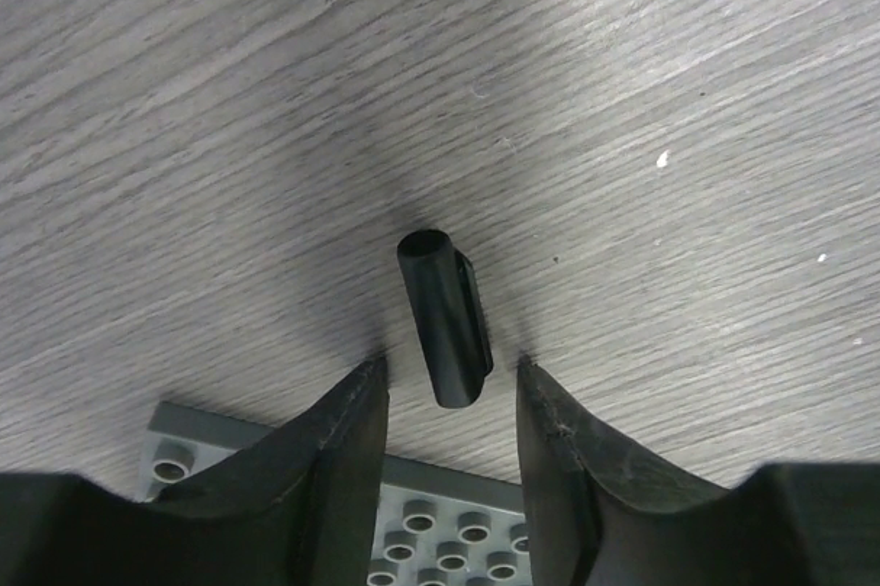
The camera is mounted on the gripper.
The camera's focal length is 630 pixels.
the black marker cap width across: 0.014 m
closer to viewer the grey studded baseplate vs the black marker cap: the black marker cap
